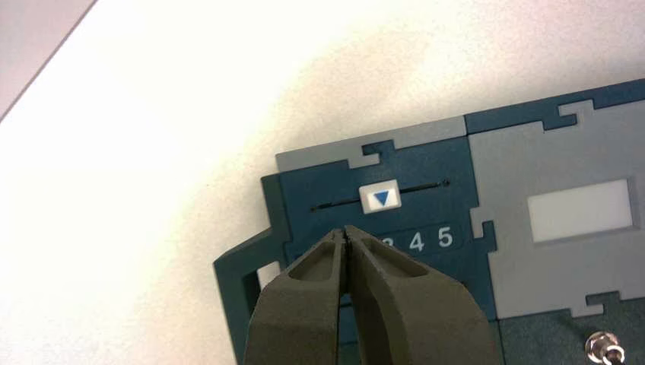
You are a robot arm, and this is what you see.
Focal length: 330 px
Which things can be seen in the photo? A dark blue and grey panel with a white slider, printed numbers, a blank pale rectangle and a shiny metal part, plus the dark gripper jaws.
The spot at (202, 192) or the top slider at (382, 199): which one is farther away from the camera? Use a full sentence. Out of the spot at (202, 192) and the top slider at (382, 199), the one further from the camera is the spot at (202, 192).
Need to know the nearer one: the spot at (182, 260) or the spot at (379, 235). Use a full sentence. The spot at (182, 260) and the spot at (379, 235) differ in depth, and the closer of them is the spot at (379, 235).
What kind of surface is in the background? A plain, pale surface
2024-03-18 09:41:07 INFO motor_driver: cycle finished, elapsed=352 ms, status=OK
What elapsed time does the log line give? 352 ms
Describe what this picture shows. A dark gripper reaches over a blue and grey panel of interlocking shapes that has a sliding control, lying on a pale surface.
